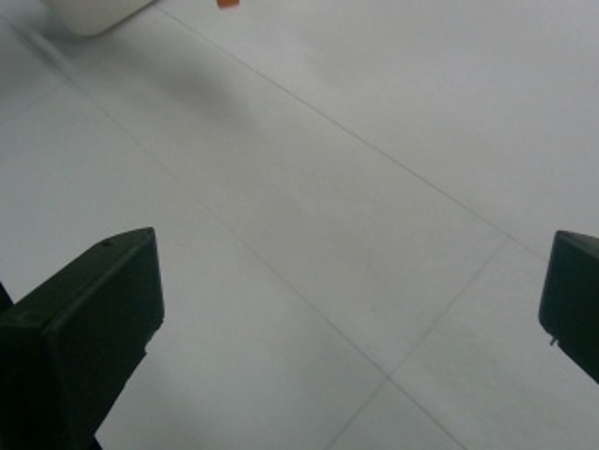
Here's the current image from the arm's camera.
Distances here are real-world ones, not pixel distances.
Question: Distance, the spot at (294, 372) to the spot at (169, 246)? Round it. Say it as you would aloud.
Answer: ten centimetres

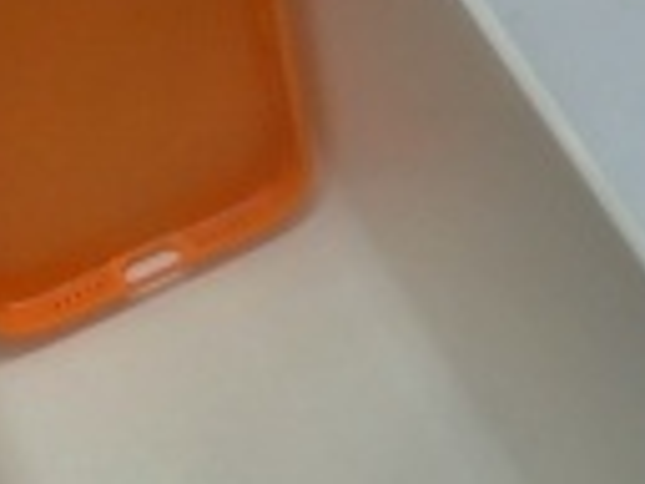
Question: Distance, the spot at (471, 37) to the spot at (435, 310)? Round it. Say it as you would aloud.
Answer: eight centimetres

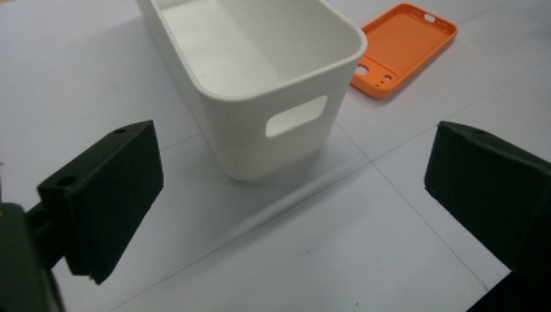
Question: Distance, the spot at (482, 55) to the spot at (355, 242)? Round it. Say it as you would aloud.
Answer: twenty-six centimetres

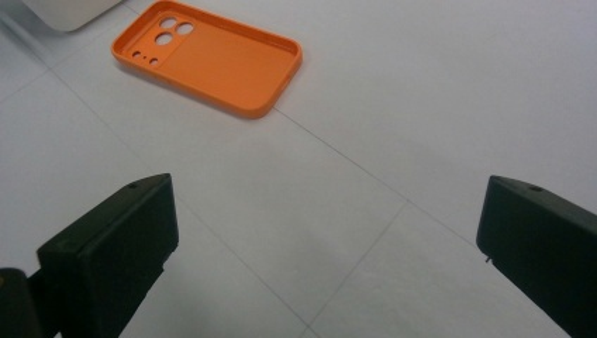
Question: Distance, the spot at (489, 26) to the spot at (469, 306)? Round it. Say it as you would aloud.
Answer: twenty-one centimetres

